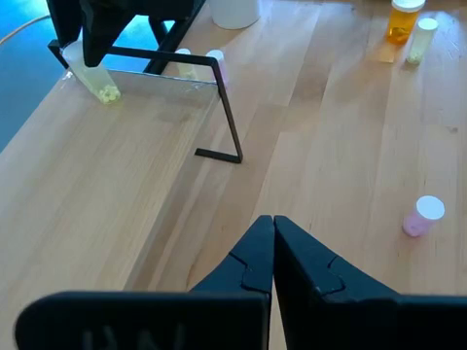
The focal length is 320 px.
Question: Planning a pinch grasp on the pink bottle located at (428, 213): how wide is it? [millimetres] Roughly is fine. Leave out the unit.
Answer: 25

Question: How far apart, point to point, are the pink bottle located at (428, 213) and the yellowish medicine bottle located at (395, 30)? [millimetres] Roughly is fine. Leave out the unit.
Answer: 349

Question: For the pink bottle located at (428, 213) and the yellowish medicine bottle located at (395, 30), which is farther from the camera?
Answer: yellowish medicine bottle

